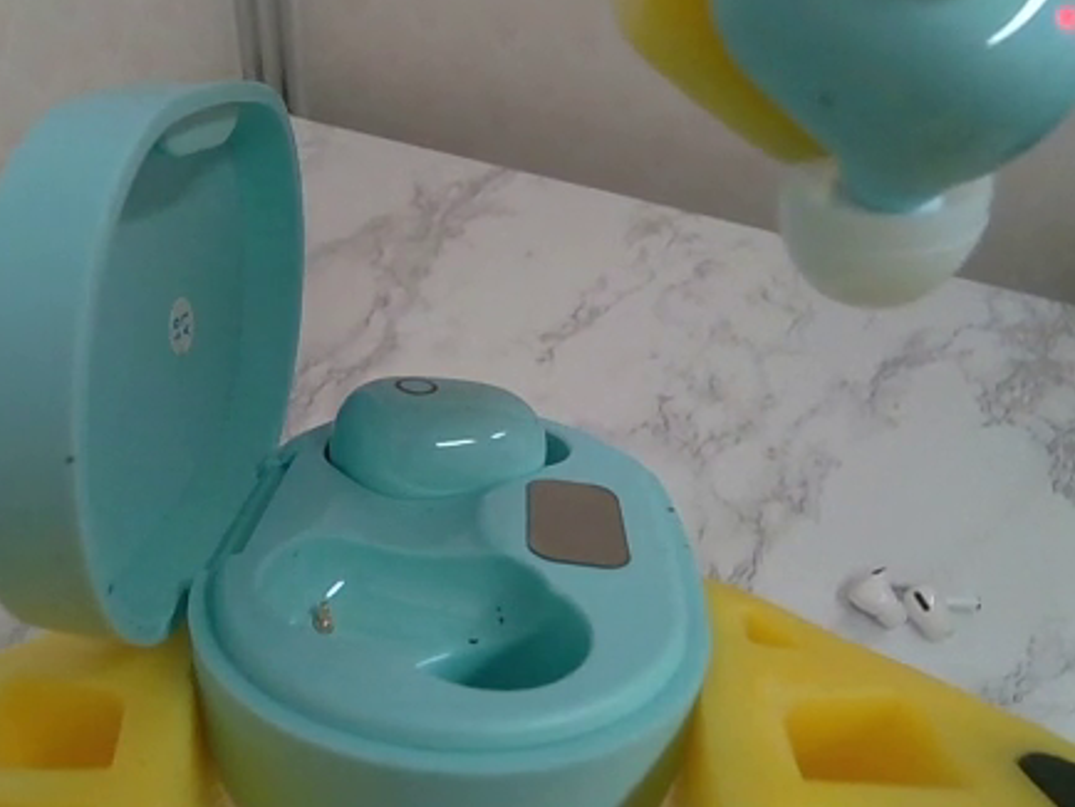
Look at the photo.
To push the teal earbud at (414, 439) toward the lid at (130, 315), which side of the teal earbud at (414, 439) does my hand go on, right or left, from the camera's view?
Answer: right
Ranked by vertical place in the image, with rank 1 nearest the top edge, which of the lid or the teal earbud at (414, 439) has the lower-numbered rank?
Answer: the lid
If you reflected this image in a mirror held along its side edge, would the reflection show the lid to the right or left of the teal earbud at (414, 439)?
Answer: right
If you slide a sheet of paper up over the printed photo from its bottom edge, which of the teal earbud at (414, 439) or the lid gets hidden first?
Answer: the teal earbud
